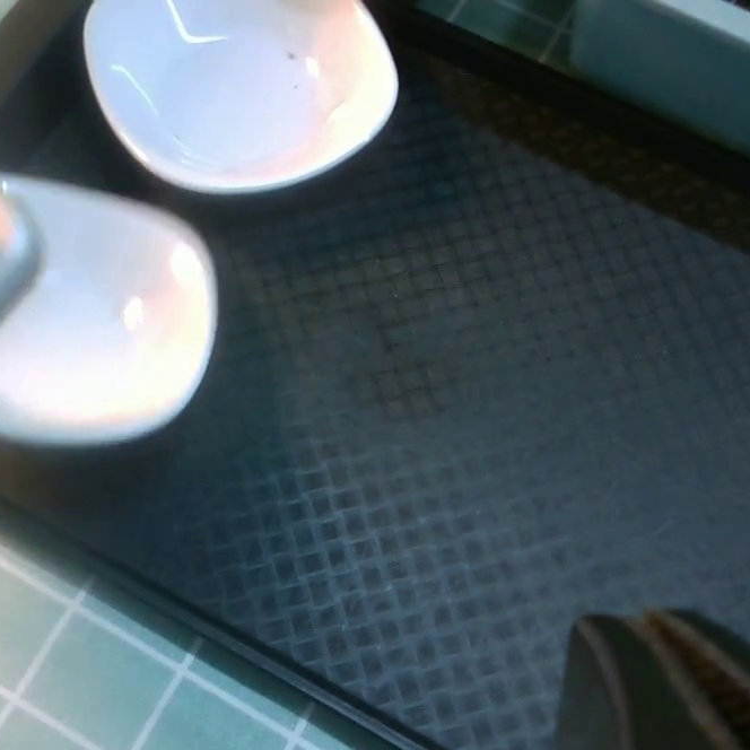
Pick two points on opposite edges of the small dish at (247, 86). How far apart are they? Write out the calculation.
Real size: about 12.7 cm
Edge pixels: (96, 97), (395, 97)
Apparent size = 395 - 96 = 299 px
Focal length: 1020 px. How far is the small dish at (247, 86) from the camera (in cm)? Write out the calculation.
Distance from the camera = focal length * real size / apparent size = 1020 * 12.7 / 299 = 43.3 cm
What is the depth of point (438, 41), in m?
0.486
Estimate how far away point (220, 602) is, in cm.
38.7
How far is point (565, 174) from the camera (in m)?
0.468
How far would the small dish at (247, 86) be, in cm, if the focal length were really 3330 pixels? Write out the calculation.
Distance from the camera = focal length * real size / apparent size = 3330 * 12.7 / 299 = 141.4 cm
